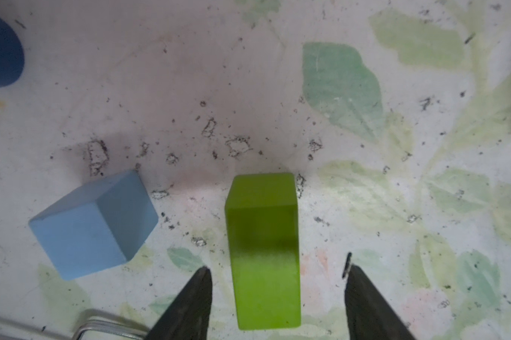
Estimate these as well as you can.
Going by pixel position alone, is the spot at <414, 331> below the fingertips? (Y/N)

Y.

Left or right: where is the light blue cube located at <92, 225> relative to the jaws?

Left.

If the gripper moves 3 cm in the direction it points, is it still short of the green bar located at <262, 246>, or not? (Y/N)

N.

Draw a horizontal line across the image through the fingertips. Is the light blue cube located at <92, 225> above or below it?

Above.

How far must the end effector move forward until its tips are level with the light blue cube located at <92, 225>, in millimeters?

16 mm.

